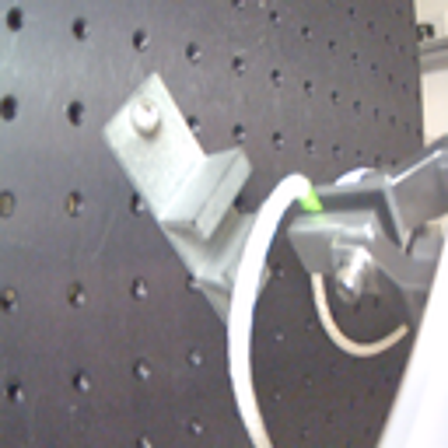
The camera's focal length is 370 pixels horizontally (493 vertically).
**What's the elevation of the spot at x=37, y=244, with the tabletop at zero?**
0.0 centimetres

